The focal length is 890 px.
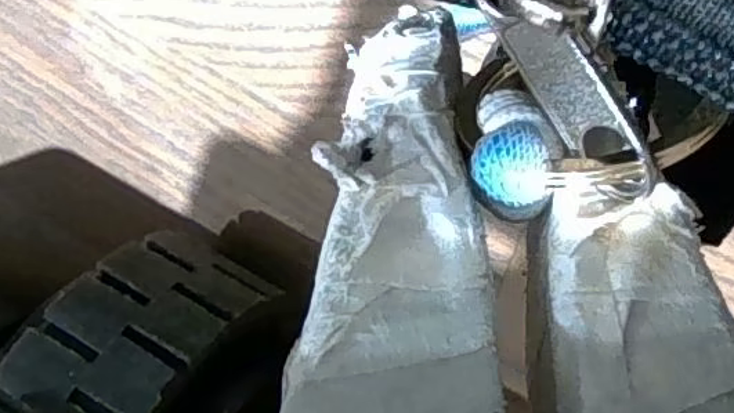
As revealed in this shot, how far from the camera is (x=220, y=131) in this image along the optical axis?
0.363 meters

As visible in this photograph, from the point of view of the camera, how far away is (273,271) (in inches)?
15.14

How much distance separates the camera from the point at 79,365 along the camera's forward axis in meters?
0.297

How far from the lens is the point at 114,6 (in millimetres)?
359

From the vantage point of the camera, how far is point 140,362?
0.978 ft

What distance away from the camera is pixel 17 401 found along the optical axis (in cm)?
29.5

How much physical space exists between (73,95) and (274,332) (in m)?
0.145

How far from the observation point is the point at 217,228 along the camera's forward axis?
393 mm

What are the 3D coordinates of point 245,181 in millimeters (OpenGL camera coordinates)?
(-49, 11, -369)

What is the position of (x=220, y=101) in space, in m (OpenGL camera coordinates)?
(-0.058, 0.042, -0.355)

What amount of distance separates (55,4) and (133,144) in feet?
0.220

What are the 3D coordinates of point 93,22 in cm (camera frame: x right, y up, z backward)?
(-11.3, 7.6, -36.9)

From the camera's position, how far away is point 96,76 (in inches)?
15.10

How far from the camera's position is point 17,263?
1.571 feet
